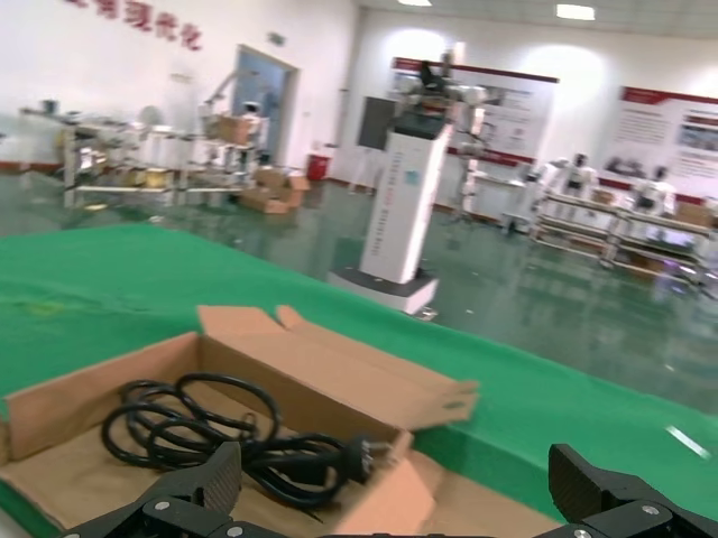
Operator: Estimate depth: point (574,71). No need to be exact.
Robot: approx. 19 ft
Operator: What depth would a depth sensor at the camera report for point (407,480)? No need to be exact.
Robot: approx. 1 ft
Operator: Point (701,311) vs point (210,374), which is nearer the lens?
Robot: point (210,374)
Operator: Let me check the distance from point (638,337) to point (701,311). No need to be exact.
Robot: approx. 5 ft
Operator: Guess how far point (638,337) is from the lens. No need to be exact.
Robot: approx. 11 ft
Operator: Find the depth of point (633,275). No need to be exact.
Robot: approx. 17 ft
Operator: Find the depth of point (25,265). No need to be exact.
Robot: approx. 2 ft
